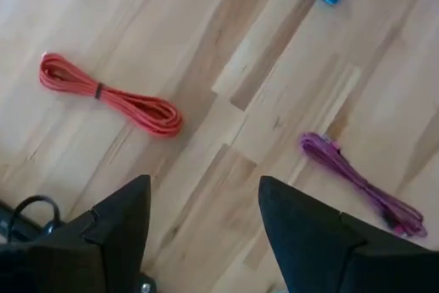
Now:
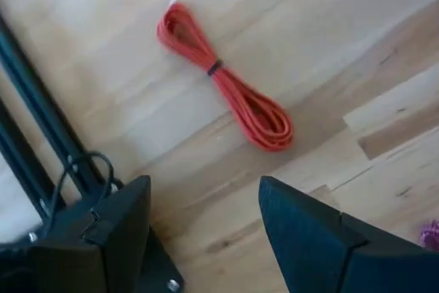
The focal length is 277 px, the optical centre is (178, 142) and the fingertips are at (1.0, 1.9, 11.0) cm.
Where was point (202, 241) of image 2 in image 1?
[157, 238]
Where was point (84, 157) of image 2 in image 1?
[14, 215]
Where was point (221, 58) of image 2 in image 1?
[101, 82]
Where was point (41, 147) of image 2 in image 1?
out of view
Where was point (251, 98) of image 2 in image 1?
[138, 102]
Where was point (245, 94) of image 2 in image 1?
[132, 101]
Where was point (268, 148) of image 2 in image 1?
[167, 133]
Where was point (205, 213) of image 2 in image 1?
[151, 209]
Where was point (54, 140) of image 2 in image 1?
out of view
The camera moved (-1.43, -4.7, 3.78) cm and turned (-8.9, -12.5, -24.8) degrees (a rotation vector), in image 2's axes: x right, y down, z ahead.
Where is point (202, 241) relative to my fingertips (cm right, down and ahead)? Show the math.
In image 1: (157, 238)
Lens distortion: small
With the camera's turn undone = (157, 238) rotated by (8.9, 12.5, 24.8) degrees = (188, 188)
Parallax in y = 188 − 241 = -53 px
Pixels from centre = 188 − 142 = 46 px
Depth = (focal length × move down − pixels from centre × move ahead) / parallax = (277 × (-4.7) − 46 × 3.78) / (-53) = (-1301.9 − 173.88) / (-53) = -1475.78 / (-53) = 27.8 cm
Right of the camera = (x − centre x) × depth / focal length = (202 − 178) × 27.8 / 277 = 2.4 cm
Down from the camera = (y − centre y) × depth / focal length = (241 − 142) × 27.8 / 277 = 9.9 cm
From the fingertips = (right, down, depth) − fingertips = (2.4, 9.9, 27.8) − (1.0, 1.9, 11.0) = (1.4, 8.0, 16.8) cm
Would closing now pinch that exact spot? no
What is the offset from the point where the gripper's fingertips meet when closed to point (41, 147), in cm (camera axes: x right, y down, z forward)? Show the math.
In image 1: out of view, so can't triangulate
Depth by eye ≈ 28.9 cm
Right of the camera = (x − centre x) × depth / focal length = (41 − 178) × 28.9 / 277 = -14.3 cm
Down from the camera = (y − centre y) × depth / focal length = (147 − 142) × 28.9 / 277 = 0.5 cm
From the fingertips = (right, down, depth) − fingertips = (-14.3, 0.5, 28.9) − (1.0, 1.9, 11.0) = (-15.3, -1.4, 17.9) cm
Would closing now pinch that exact spot? no
